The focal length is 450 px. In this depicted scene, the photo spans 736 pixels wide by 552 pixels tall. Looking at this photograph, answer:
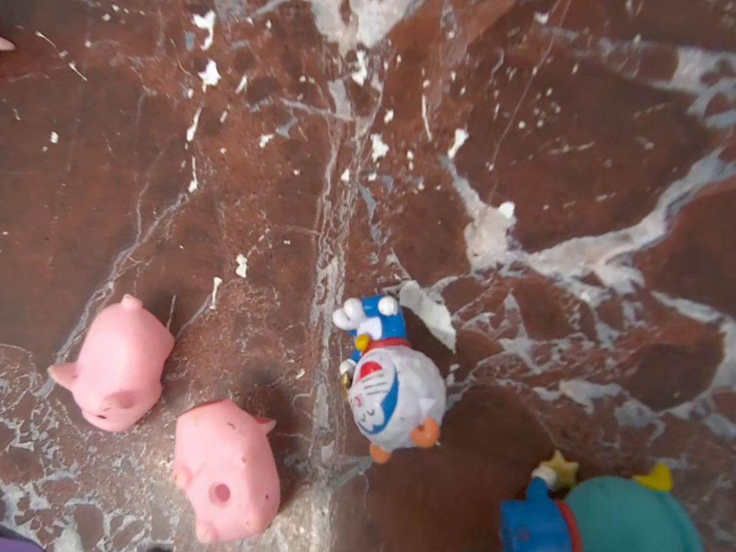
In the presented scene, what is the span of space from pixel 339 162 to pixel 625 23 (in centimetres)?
10.4

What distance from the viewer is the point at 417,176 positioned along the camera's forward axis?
0.172m

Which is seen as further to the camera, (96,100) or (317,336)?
(96,100)

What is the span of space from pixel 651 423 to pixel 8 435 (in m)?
0.248

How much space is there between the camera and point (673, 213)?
15.7cm

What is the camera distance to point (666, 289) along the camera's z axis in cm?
15.3

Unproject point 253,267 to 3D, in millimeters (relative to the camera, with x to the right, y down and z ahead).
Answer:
(-46, -3, 174)

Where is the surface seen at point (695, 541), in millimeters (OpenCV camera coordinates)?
(84, 65, 125)

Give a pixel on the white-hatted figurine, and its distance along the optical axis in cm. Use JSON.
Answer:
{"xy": [397, 388], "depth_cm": 12.9}

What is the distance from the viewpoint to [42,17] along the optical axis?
0.706ft

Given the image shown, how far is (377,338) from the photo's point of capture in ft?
0.477

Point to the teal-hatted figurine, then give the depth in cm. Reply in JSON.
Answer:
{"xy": [630, 539], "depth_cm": 12.1}

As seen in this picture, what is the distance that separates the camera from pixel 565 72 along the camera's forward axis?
17.1cm

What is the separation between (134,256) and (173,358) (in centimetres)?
4.7

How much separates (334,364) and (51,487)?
133 mm

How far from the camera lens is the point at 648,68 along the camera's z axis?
168mm

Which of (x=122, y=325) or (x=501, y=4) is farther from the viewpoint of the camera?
(x=501, y=4)

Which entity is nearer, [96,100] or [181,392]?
[181,392]

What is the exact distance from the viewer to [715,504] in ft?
0.460
